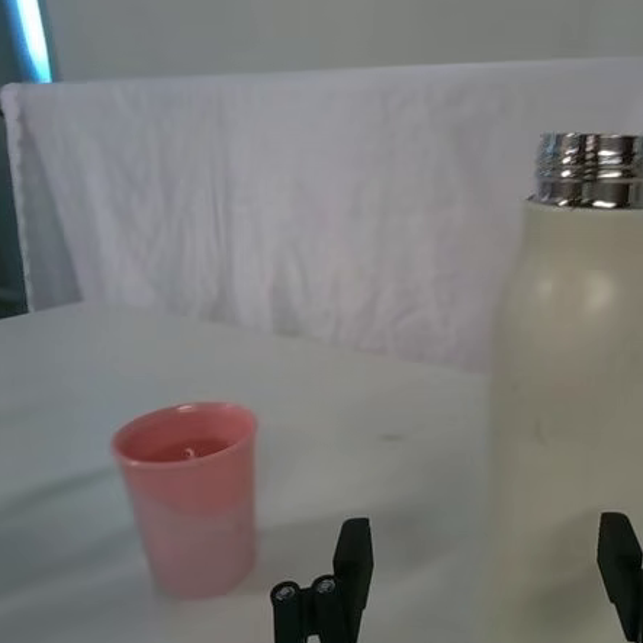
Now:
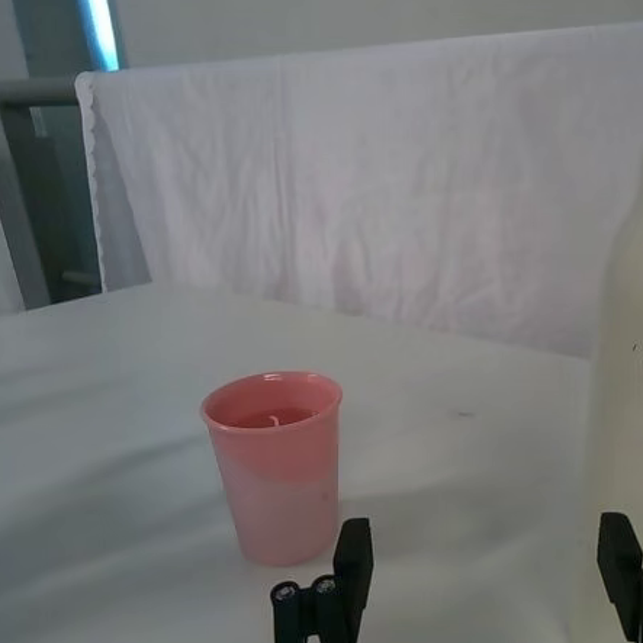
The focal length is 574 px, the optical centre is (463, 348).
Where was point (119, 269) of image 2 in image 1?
[47, 286]
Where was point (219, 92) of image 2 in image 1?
[154, 110]
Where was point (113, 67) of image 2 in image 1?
[43, 77]
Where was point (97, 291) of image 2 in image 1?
[23, 310]
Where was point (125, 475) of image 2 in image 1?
[37, 508]
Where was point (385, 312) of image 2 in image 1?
[323, 334]
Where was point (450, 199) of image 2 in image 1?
[386, 223]
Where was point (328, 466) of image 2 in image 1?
[244, 497]
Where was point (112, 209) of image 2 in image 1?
[39, 225]
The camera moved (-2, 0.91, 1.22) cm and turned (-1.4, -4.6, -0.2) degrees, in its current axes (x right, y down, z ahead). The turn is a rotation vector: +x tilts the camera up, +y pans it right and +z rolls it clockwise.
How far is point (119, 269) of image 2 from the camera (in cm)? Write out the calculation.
Same point in image 1: (47, 286)
Lens distortion: small
Without the rotation = (47, 286) rotated by (1.4, 4.6, 0.2) degrees = (113, 274)
Disparity in x = 113 - 119 = -6 px, too small to triangulate
Depth by eye: about 100.4 cm
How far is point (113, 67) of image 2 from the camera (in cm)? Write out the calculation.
Same point in image 1: (43, 77)
Lens distortion: small
Without the rotation = (43, 77) rotated by (1.4, 4.6, 0.2) degrees = (107, 73)
Disparity in x = 107 - 113 = -6 px, too small to triangulate
Depth by eye: about 122.6 cm
